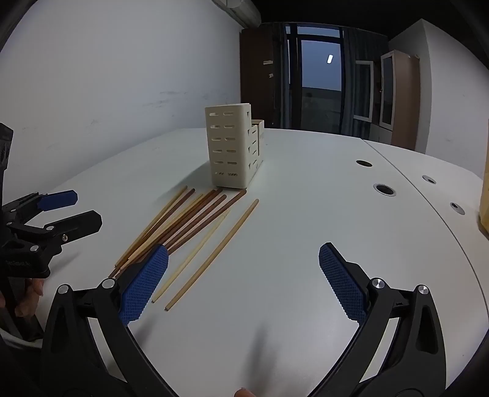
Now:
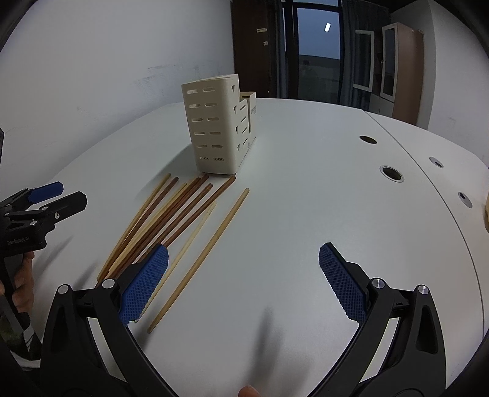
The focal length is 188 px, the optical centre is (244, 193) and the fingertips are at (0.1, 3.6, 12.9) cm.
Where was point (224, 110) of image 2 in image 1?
[240, 132]
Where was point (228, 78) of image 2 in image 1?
[243, 105]
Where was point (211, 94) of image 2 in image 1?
[230, 117]
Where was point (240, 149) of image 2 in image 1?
[251, 167]
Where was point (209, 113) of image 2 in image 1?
[227, 134]
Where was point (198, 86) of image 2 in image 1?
[218, 110]
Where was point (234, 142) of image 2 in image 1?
[246, 160]
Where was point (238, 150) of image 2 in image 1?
[249, 168]
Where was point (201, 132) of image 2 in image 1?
[219, 150]
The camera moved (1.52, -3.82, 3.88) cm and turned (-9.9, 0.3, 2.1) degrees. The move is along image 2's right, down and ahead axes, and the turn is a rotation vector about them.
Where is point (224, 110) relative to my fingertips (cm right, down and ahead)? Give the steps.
Match in image 1: (240, 132)
Lens distortion: too large to triangulate
Estimated depth ≈ 24.7 cm
Right of the camera ≈ -2.8 cm
Down from the camera ≈ -11.8 cm
Offset = (right, down, depth) − fingertips = (-2.8, -11.8, 24.7) − (0.1, 3.6, 12.9) = (-2.9, -15.4, 11.8) cm
Would the fingertips close on that exact spot? no
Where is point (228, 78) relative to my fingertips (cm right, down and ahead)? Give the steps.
Match in image 1: (243, 105)
Lens distortion: too large to triangulate
Estimated depth ≈ 22.5 cm
Right of the camera ≈ -2.2 cm
Down from the camera ≈ -16.1 cm
Offset = (right, down, depth) − fingertips = (-2.2, -16.1, 22.5) − (0.1, 3.6, 12.9) = (-2.3, -19.7, 9.6) cm
Would the fingertips close on that exact spot? no
